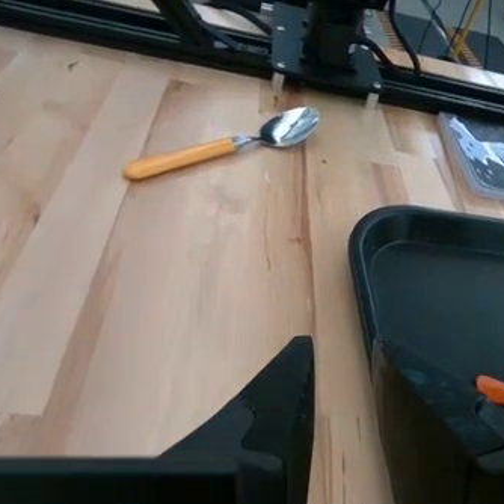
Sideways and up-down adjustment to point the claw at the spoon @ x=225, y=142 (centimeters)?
Move 7.7cm left and 1.1cm up to align with the spoon @ x=225, y=142.
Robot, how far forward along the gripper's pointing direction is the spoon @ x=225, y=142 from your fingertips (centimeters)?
Close to 32.6cm.
